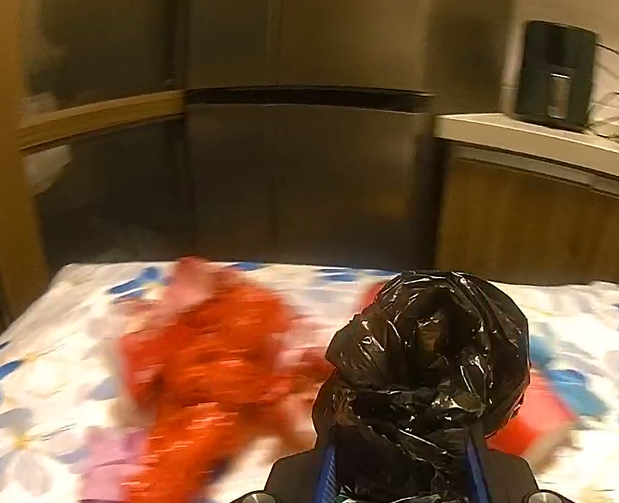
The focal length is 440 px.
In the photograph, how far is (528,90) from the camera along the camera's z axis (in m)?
1.02

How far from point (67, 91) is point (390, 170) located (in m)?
0.87

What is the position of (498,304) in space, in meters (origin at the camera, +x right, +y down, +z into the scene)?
(0.055, 0.015, 0.120)

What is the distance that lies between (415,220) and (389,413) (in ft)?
2.80

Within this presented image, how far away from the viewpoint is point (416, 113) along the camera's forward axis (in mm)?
819

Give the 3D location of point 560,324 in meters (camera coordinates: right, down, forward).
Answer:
(0.269, 0.075, 0.418)

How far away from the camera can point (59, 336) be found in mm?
383

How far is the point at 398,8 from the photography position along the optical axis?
752mm

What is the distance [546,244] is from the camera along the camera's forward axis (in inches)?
33.16

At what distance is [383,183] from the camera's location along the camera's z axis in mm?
895

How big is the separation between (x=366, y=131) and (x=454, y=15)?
1.102ft

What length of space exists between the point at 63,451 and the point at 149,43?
1.25m

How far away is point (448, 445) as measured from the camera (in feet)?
0.31

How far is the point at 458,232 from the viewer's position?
38.04 inches

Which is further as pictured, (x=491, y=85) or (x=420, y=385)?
(x=491, y=85)

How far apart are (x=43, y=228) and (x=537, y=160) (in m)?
1.19

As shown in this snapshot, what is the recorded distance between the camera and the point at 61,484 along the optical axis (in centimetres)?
22.3

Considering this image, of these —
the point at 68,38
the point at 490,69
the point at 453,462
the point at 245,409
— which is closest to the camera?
the point at 453,462

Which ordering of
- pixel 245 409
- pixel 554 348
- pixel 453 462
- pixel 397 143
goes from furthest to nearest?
pixel 397 143, pixel 554 348, pixel 245 409, pixel 453 462

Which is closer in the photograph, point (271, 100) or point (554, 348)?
point (554, 348)

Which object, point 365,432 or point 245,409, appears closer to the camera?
point 365,432

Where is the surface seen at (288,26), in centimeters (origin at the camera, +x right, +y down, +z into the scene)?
(-6.8, -50.9, 90.7)

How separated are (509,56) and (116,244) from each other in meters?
1.35
